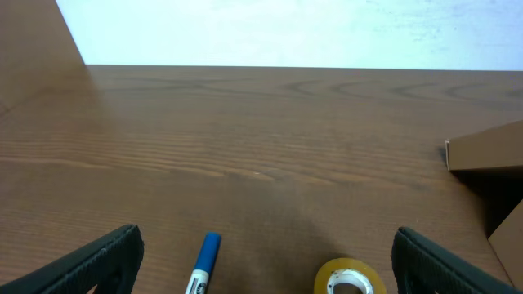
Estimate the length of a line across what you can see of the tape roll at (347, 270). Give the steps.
Real span ≈ 5.0 cm
Edges: (316, 276), (378, 276)
Span in the image = 378 − 316 = 62 px
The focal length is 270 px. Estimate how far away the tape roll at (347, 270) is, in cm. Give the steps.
Distance = focal length × real span / span in the image = 270 × 5.0 / 62 = 21.8 cm
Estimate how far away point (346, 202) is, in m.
0.296
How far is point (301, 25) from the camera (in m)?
0.522
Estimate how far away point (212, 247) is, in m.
0.249
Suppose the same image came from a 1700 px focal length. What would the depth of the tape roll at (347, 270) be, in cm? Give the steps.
Distance = focal length × real span / span in the image = 1700 × 5.0 / 62 = 137.1 cm
